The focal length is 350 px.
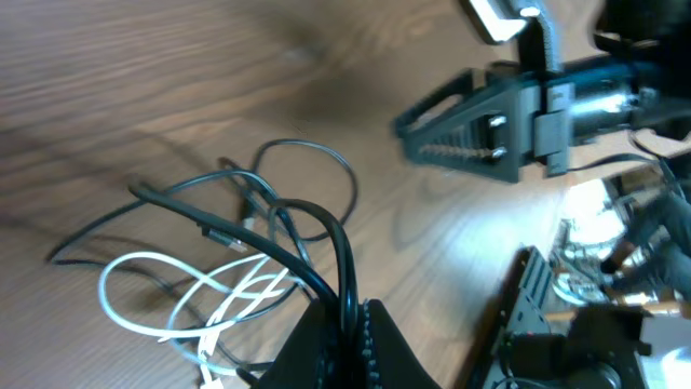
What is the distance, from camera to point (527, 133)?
0.697 ft

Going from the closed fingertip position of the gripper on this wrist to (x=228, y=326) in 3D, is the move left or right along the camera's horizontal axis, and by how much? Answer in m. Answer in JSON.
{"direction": "left", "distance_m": 0.094}

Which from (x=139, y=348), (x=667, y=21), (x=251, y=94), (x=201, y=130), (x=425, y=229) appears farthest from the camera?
(x=425, y=229)

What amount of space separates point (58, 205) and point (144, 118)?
3.73 inches

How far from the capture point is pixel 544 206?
0.672 m

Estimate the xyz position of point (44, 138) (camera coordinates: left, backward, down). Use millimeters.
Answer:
(220, -252, -41)

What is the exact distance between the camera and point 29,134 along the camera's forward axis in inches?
9.74

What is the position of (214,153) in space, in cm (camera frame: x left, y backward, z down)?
(12.3, -32.2, -3.8)

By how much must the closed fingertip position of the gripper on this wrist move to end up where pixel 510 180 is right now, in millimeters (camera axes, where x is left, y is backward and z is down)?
(-105, -130, -43)

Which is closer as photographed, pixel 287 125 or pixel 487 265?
pixel 287 125

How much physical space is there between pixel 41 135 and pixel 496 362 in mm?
493

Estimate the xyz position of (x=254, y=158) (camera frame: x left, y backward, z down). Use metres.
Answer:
(0.092, -0.345, -0.036)

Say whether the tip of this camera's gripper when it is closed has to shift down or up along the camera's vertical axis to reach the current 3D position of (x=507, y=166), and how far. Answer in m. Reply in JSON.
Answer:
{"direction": "up", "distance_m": 0.052}

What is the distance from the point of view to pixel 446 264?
45.6cm

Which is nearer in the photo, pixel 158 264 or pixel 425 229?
pixel 158 264

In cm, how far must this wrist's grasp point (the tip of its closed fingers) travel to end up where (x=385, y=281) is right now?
30.5

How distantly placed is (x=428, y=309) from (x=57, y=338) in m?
0.341

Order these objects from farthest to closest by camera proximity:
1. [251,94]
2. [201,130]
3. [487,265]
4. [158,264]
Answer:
1. [487,265]
2. [251,94]
3. [201,130]
4. [158,264]

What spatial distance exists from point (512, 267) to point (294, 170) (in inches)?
15.09

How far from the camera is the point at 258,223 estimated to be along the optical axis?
32.5 centimetres

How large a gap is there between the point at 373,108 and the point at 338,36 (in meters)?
0.113

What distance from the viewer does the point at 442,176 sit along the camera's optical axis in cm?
51.2

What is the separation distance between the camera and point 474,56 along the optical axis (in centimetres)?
71.3

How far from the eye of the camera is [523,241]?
586 millimetres

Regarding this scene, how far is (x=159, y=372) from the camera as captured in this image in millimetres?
246

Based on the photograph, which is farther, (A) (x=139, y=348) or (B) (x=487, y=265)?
(B) (x=487, y=265)

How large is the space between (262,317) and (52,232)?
0.537 feet
